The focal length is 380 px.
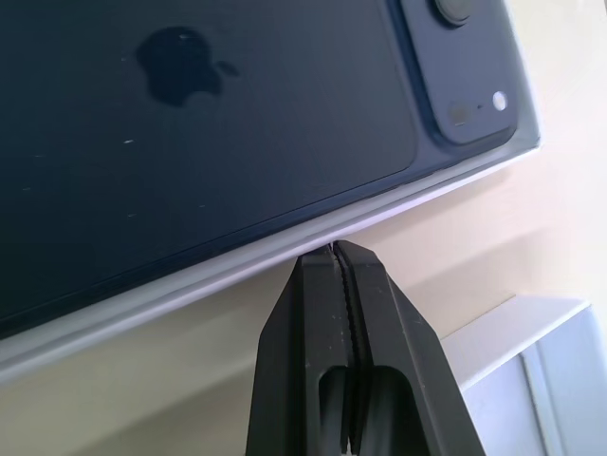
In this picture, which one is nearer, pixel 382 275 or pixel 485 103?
pixel 382 275

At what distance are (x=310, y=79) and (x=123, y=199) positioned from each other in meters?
0.051

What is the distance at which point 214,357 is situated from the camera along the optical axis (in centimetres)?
9.9

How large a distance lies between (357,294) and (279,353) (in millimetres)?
19

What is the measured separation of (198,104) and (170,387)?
0.070 meters

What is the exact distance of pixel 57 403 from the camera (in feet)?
0.284

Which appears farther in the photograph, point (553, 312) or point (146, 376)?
point (553, 312)

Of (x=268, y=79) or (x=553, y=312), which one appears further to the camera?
(x=553, y=312)

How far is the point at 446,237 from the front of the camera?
0.140 m

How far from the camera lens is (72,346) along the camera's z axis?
75 mm

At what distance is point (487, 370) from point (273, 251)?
0.074 metres

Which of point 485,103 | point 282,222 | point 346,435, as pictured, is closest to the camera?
point 346,435

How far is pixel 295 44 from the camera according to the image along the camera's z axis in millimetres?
90

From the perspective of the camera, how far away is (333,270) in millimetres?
82

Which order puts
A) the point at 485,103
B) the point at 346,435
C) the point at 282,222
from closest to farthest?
the point at 346,435 < the point at 282,222 < the point at 485,103

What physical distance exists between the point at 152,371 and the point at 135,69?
0.236 feet

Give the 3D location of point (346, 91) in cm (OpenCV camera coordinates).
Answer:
(1.2, -3.5, 9.6)

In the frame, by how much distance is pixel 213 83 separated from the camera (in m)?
0.081

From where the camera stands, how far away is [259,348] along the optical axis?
2.64 inches

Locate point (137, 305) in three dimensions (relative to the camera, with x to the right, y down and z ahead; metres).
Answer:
(-0.034, 0.016, 0.079)

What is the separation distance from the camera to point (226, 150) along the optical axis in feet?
0.272

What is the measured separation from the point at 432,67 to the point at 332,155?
0.165 ft

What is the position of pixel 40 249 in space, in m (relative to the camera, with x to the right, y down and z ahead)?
(-0.049, 0.004, 0.071)
